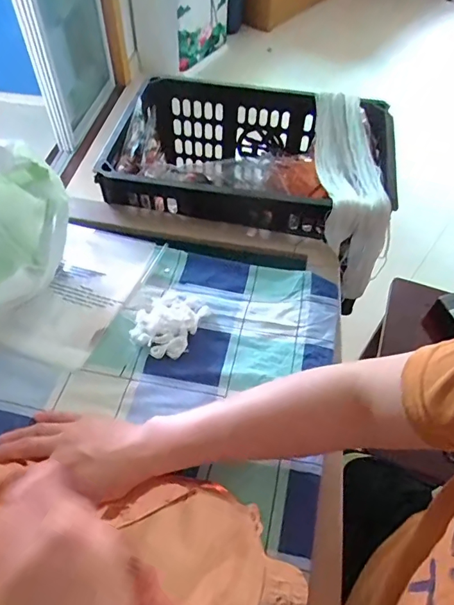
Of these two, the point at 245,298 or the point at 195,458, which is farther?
the point at 245,298

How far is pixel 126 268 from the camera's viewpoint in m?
0.60

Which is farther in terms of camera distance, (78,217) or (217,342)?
(78,217)

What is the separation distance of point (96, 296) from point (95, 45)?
2226 mm

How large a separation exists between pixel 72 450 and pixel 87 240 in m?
0.32

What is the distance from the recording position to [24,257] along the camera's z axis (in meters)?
0.59

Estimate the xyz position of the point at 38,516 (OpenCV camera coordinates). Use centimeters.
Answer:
(-11.5, 13.1, 27.0)

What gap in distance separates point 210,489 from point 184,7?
103.17 inches

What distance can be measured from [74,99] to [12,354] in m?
1.95

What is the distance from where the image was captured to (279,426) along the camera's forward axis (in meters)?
0.40

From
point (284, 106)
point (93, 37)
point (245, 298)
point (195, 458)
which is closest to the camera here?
point (195, 458)

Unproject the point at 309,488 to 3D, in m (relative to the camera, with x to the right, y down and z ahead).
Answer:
(0.080, 0.182, 0.431)

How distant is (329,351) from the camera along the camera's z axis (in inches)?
20.73

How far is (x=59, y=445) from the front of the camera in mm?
417

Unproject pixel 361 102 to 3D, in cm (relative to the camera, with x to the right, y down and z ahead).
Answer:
(23.7, -35.1, 77.6)

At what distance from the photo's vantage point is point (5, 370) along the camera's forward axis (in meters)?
0.50

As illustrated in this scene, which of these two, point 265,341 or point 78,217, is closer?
point 265,341

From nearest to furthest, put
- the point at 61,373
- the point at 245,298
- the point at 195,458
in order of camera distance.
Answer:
the point at 195,458, the point at 61,373, the point at 245,298

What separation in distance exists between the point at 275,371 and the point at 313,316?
0.09m

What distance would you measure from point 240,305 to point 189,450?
0.711 feet

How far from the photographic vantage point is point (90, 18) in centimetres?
219.3

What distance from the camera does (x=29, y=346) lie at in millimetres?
520

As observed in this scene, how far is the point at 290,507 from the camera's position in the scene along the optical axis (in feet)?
1.38
